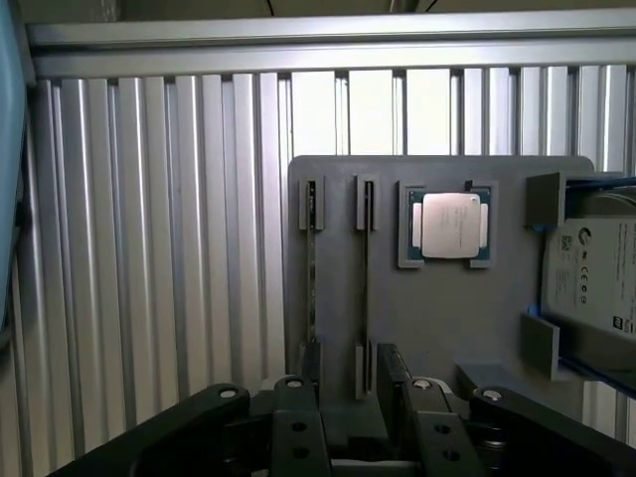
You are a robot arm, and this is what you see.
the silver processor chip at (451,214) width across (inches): 1.5
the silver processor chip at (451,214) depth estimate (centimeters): 25.1
